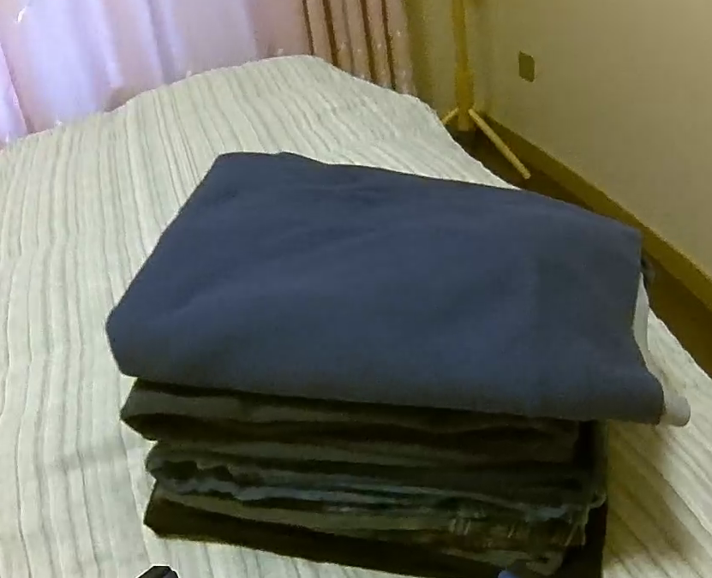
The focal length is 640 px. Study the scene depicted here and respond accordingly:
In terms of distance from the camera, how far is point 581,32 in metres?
1.479

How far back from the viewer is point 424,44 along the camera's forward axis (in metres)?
1.810

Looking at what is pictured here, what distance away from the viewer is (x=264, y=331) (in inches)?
14.31

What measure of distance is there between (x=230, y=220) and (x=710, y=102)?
3.897 ft

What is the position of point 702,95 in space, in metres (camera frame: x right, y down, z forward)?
(0.741, -0.457, 1.201)

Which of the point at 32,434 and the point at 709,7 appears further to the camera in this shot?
the point at 709,7

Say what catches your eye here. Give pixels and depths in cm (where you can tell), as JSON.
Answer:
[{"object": "wooden coat stand", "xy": [463, 42], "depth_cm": 180.6}, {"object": "navy folded garment", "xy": [387, 284], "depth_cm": 38.0}, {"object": "white scrap", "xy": [668, 402]}]

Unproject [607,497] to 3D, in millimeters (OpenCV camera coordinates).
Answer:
(196, 153, 444)

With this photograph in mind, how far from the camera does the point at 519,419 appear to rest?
344 millimetres

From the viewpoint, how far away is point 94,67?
1.436 meters

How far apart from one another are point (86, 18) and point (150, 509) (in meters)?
1.344

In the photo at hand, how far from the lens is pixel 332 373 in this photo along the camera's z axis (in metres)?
0.347

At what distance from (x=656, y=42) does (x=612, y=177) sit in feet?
1.396

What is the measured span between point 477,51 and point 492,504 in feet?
5.773

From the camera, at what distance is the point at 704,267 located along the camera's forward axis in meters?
1.364

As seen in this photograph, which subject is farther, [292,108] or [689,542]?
[292,108]

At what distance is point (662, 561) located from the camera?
0.397 meters

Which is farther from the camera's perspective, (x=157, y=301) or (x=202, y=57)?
(x=202, y=57)
